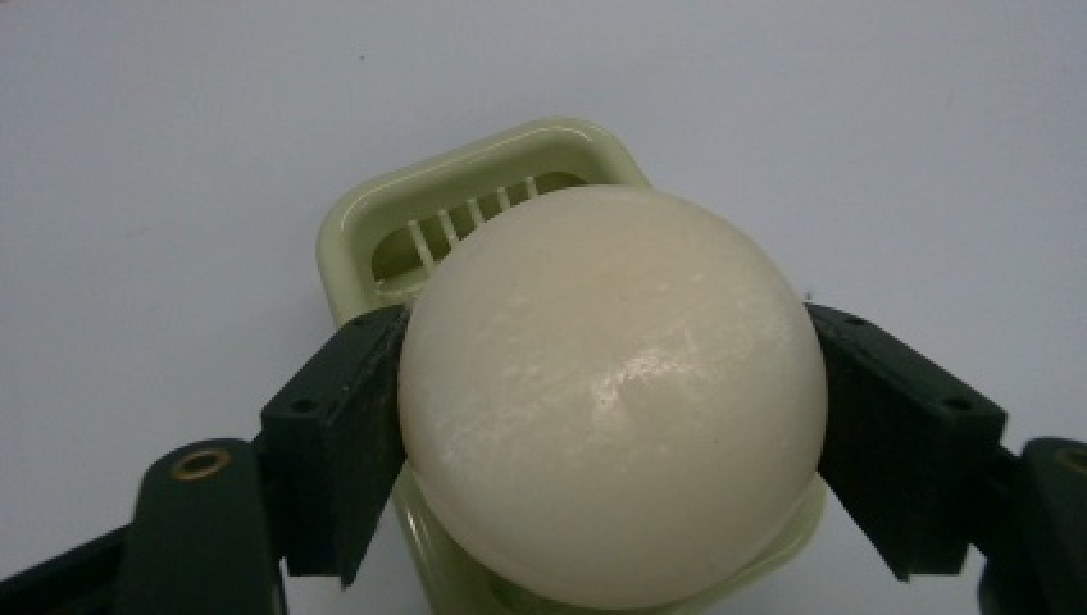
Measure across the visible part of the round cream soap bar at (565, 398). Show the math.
True size ≈ 6.0 cm
Edges: (401, 398), (824, 398)
Size in the image = 824 - 401 = 423 px
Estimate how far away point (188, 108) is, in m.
0.198
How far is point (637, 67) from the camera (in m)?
0.204
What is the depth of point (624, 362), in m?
0.072
